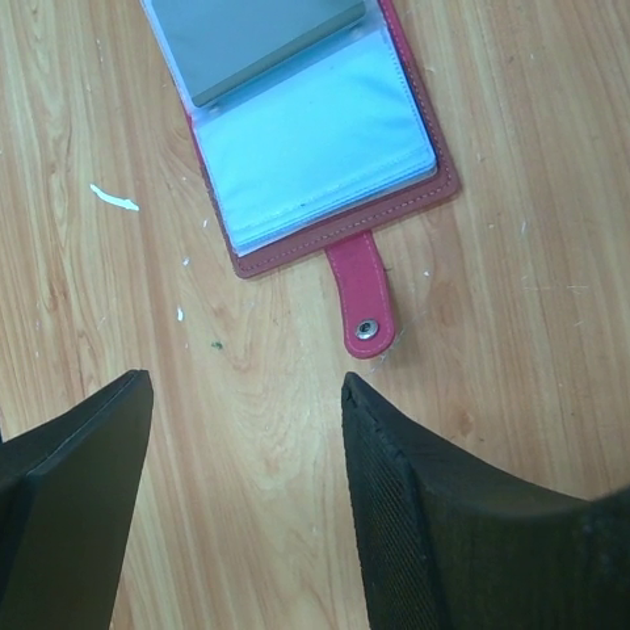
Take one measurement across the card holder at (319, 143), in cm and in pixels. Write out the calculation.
Physical size ~ 12.8 cm
Edge pixels: (286, 62), (391, 342)
Size in pixels = sqrt((391 - 286)**2 + (342 - 62)**2) = 299 px
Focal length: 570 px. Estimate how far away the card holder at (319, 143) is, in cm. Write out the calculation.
Distance from the camera = focal length * physical size / size in pixels = 570 * 12.8 / 299 = 24.4 cm
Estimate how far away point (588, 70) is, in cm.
20.7
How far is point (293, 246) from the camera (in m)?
0.25
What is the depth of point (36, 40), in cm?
30.9
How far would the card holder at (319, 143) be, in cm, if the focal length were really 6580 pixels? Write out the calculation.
Distance from the camera = focal length * physical size / size in pixels = 6580 * 12.8 / 299 = 281.7 cm
